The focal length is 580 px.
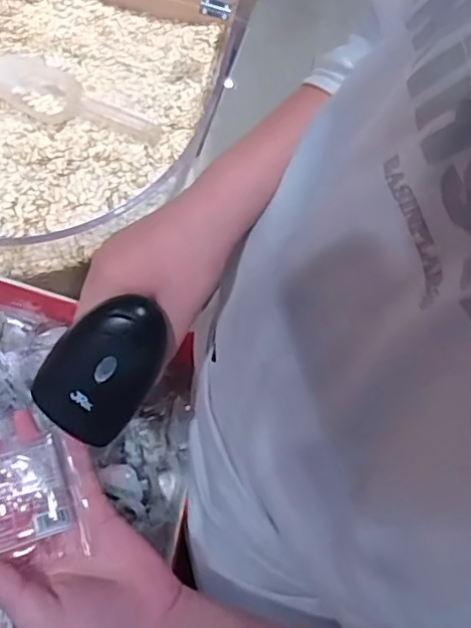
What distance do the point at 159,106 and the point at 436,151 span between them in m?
0.558

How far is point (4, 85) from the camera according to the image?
28.20 inches

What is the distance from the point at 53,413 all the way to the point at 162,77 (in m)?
0.559

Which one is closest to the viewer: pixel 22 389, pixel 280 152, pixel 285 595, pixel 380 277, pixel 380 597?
pixel 380 277

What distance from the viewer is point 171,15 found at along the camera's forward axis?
31.45 inches

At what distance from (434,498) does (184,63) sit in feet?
2.224

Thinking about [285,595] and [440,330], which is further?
[285,595]

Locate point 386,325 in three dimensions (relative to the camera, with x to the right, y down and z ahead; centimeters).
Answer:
(6.7, 0.2, 29.1)

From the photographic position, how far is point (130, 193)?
0.692 metres

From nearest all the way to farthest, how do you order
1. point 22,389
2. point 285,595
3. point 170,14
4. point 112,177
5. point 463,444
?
point 463,444 < point 285,595 < point 22,389 < point 112,177 < point 170,14

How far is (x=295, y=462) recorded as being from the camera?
365mm

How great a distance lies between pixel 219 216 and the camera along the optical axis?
14.94 inches

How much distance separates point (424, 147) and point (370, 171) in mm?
40

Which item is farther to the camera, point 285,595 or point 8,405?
point 8,405

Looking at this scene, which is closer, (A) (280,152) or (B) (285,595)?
(A) (280,152)

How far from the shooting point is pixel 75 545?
41.4 cm

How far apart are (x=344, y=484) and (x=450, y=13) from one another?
0.237 m

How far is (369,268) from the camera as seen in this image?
0.995 ft

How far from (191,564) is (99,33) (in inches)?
26.41

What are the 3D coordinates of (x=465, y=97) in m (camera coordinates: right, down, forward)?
(0.096, -0.092, 0.249)

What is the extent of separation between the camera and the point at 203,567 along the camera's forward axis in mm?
535

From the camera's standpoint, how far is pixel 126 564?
41.4cm

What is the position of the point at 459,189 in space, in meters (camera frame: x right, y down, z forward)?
(0.092, -0.054, 0.255)
